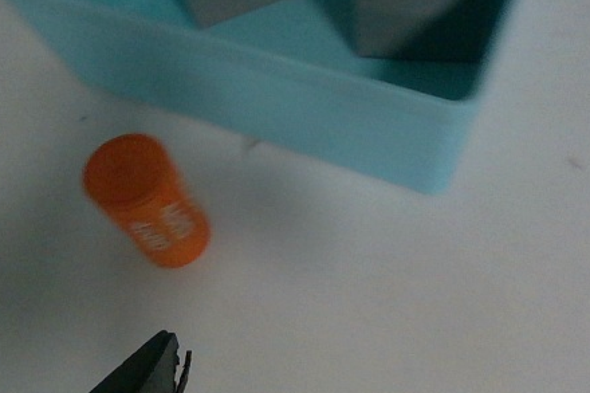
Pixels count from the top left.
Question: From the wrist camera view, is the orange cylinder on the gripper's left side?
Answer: Yes

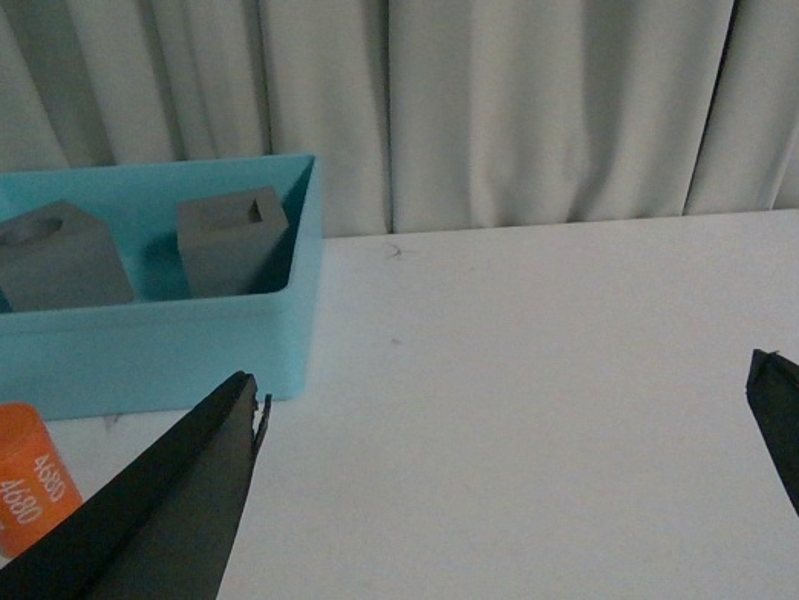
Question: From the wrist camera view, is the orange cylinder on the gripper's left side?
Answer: Yes

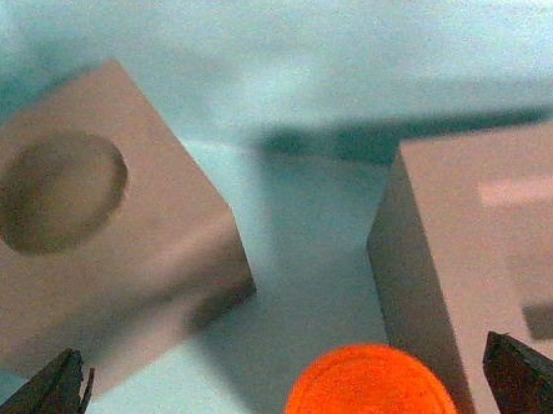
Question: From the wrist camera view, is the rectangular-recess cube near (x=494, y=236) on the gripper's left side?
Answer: No

